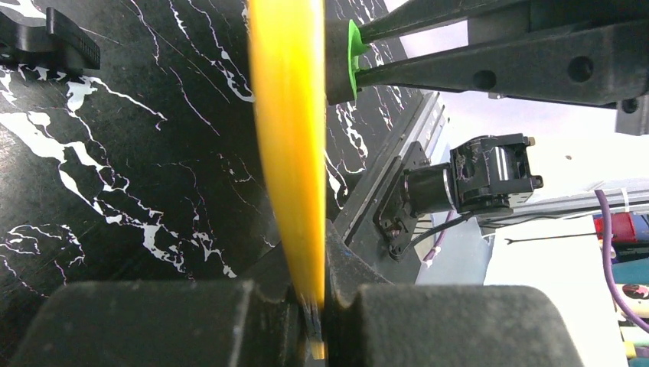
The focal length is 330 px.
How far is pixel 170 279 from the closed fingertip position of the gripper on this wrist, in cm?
10.2

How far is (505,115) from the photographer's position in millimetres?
626

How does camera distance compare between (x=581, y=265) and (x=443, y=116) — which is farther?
(x=581, y=265)

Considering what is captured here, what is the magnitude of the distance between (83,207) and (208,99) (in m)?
0.110

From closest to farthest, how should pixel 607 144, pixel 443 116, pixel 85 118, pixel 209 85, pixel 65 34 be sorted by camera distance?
pixel 65 34, pixel 85 118, pixel 209 85, pixel 607 144, pixel 443 116

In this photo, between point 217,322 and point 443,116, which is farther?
point 443,116

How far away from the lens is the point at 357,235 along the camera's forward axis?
0.353 metres

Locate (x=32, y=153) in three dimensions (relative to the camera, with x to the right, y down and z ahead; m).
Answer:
(-0.136, -0.016, 0.155)

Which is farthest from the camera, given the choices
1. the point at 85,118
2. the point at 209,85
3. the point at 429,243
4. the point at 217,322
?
the point at 429,243

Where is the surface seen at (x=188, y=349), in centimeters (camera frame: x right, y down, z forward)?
(-1.2, 1.5, 3.0)

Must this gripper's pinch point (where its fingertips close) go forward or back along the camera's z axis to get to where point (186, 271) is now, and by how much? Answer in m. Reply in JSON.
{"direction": "forward", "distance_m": 0.052}

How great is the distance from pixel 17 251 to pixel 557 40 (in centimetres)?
22.5

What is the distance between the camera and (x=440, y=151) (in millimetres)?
610

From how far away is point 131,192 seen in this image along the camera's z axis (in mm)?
185

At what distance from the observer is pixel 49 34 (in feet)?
0.461

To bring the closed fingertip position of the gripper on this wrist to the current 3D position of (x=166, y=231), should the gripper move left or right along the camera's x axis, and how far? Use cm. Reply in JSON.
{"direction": "left", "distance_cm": 8.9}

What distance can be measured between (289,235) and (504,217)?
752 mm

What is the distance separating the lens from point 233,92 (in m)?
0.257

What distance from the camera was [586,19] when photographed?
0.349 ft

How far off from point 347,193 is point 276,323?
0.308m

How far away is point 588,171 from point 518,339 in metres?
0.397

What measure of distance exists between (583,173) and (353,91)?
0.317 meters

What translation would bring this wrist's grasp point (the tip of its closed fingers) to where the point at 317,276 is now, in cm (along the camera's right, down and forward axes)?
(0.2, 0.1, -8.0)

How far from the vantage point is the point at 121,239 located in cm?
17.7

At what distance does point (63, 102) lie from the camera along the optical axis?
168mm

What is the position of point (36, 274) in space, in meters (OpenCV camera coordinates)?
(-0.128, 0.040, 0.148)
